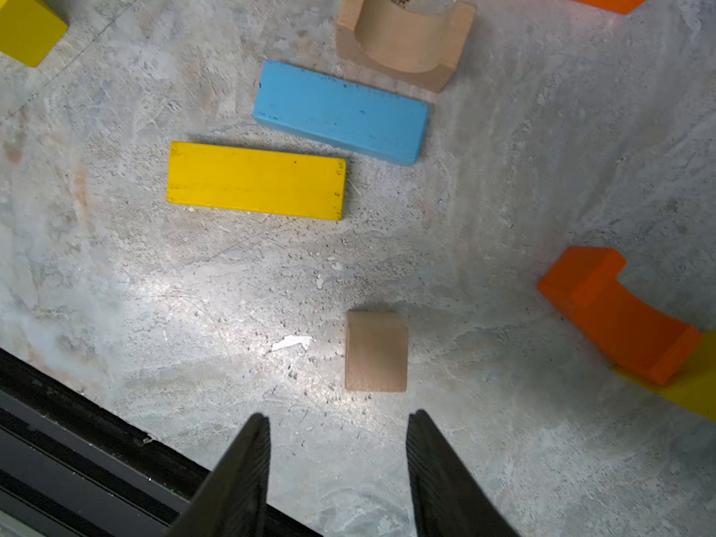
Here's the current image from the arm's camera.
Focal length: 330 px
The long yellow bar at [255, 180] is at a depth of 16.9 centimetres.
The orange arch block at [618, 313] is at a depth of 16.3 centimetres.
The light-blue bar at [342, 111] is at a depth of 16.6 centimetres.
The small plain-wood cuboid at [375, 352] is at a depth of 15.5 centimetres.
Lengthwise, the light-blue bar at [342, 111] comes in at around 8.8 centimetres.
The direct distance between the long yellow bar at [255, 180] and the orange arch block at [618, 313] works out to 19.3 centimetres.
